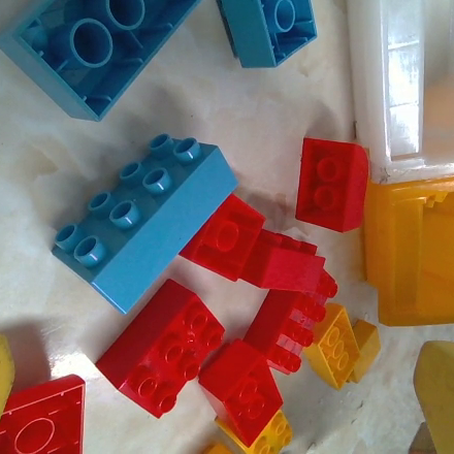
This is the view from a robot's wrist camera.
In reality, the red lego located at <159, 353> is 2 inches wide.
